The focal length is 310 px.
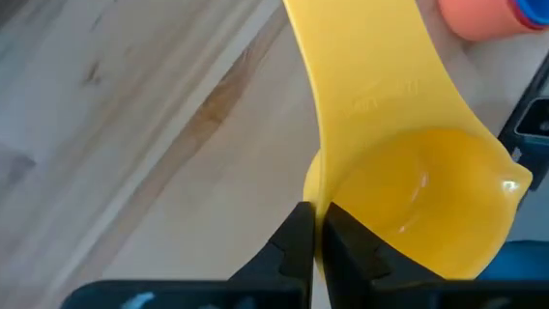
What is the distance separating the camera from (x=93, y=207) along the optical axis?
168 millimetres

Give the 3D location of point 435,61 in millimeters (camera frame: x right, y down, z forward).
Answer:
(44, -26, 84)

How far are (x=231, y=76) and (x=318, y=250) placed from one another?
127 millimetres

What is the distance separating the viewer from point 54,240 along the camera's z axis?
163mm

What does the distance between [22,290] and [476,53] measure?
351 mm

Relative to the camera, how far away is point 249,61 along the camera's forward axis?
0.624ft

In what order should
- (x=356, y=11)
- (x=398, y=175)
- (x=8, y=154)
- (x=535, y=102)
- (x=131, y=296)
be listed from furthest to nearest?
(x=535, y=102) > (x=8, y=154) > (x=398, y=175) > (x=356, y=11) > (x=131, y=296)

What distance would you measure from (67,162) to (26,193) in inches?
0.90

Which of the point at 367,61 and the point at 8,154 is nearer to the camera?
the point at 367,61

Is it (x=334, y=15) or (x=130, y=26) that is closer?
(x=334, y=15)

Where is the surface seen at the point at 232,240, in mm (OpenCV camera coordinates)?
(-26, 55, 198)

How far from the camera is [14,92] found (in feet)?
0.497

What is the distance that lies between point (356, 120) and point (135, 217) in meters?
0.141

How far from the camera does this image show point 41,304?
16.4 cm

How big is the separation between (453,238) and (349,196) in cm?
4.6

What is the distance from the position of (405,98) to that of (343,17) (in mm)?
28

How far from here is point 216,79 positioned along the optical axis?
18.4cm

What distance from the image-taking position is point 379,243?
2.86 inches

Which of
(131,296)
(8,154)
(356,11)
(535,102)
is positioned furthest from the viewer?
(535,102)

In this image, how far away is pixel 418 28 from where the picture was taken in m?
0.082

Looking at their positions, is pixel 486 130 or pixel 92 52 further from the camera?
pixel 92 52

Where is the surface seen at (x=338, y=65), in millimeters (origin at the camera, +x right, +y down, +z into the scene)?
(17, -24, 82)

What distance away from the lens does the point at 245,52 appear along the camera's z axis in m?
0.188
